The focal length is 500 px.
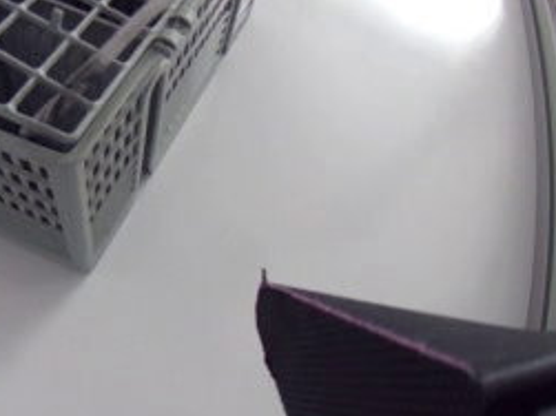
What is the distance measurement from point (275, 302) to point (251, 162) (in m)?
0.18

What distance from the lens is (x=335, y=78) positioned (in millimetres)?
324

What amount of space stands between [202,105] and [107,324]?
0.14m

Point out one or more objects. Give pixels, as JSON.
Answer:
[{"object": "grey grid-walled plastic cutlery basket", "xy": [40, 94]}]

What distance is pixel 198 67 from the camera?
0.24 meters

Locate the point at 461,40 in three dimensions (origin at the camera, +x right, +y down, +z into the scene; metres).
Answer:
(0.161, -0.131, 0.386)

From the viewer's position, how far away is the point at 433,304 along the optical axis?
0.28 m

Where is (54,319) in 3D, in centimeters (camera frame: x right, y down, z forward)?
(-10.1, 5.4, 21.2)

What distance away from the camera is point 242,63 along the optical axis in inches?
12.04

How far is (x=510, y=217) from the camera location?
0.32m

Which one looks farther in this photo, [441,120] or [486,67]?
[486,67]

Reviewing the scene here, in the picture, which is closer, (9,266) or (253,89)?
(9,266)

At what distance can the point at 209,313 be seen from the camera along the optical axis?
9.33 inches

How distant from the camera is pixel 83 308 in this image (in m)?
0.22

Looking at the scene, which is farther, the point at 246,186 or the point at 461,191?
the point at 461,191

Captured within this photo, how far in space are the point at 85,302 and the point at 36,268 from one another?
0.03 meters

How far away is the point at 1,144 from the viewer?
4.99 inches

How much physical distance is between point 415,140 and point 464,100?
0.07 m
